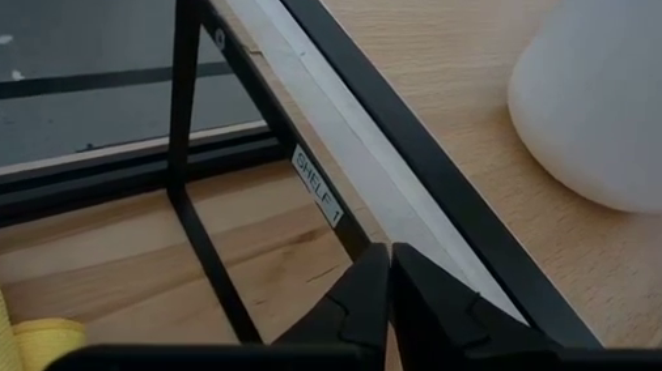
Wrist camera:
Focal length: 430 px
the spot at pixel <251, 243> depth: 270 millimetres
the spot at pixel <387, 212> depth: 118 millimetres
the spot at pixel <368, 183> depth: 122 millimetres
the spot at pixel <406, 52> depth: 190 millimetres
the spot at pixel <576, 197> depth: 170 millimetres
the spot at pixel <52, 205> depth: 244 millimetres
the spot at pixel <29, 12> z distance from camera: 1519 millimetres
